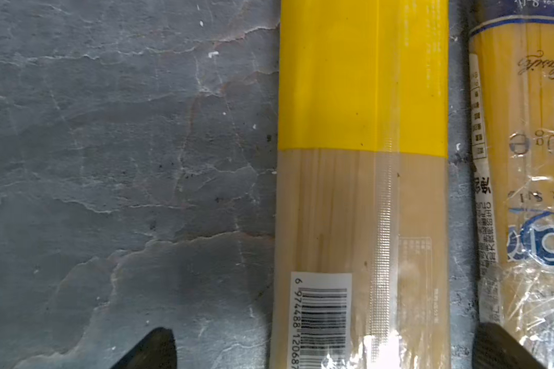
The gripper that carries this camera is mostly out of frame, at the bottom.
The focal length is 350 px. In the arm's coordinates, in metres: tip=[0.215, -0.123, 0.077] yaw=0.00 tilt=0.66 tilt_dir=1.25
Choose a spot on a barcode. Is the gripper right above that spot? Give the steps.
Barcode: at (318, 292)
Spot straight below the gripper: (296, 310)
Offset right in the picture ≈ 0.009 m
Offset up in the picture ≈ 0.006 m
Picture right, in the arm's axes = (cos(yaw), sin(yaw)) = (cos(0.00), sin(0.00)) = (1.000, 0.000)
Picture up, in the arm's axes = (-sin(yaw), cos(yaw)) = (0.000, 1.000)
Move = offset right × picture right + offset up × picture up = 0.009 × (1.000, 0.000) + 0.006 × (0.000, 1.000) = (0.009, 0.006) m
Goal = tip + move = (0.215, -0.123) + (0.009, 0.006) = (0.224, -0.117) m
Distance to move = √(0.009² + 0.006²) = 0.011 m
Lined up (within 0.02 m)? 0.011 < 0.02, so yes
